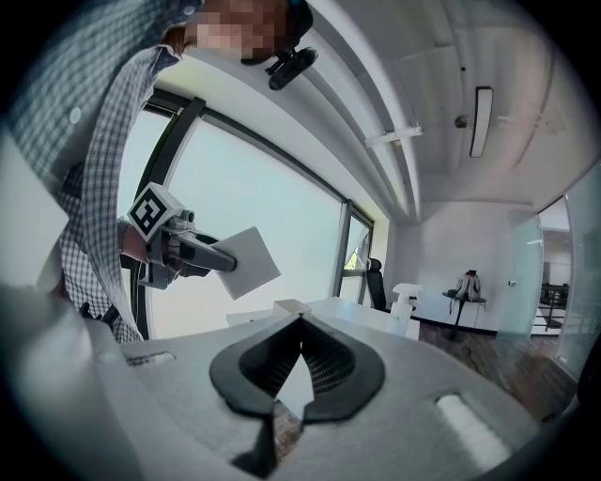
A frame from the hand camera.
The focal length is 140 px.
Pick the farther one: the surface at [398, 125] or the surface at [311, 196]. Answer in JSON. Answer: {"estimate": "surface at [311, 196]"}
Pick the farther one: the surface at [284, 220] or the surface at [423, 159]. Answer in JSON. Answer: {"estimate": "surface at [423, 159]"}
Pick the farther one: the surface at [335, 145] or the surface at [272, 123]. Answer in JSON. Answer: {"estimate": "surface at [335, 145]"}
How much distance separates the camera from the surface at [406, 243] in mm? Answer in JSON. Answer: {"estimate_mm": 2659}
Roughly how far is the surface at [406, 243] from the surface at [335, 145] in the actual scene in mm? Answer in JSON. Answer: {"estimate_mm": 2749}
Tell me the distance between the surface at [423, 159] and the surface at [284, 220]. In mm, please. Answer in JSON. Answer: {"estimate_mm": 2718}
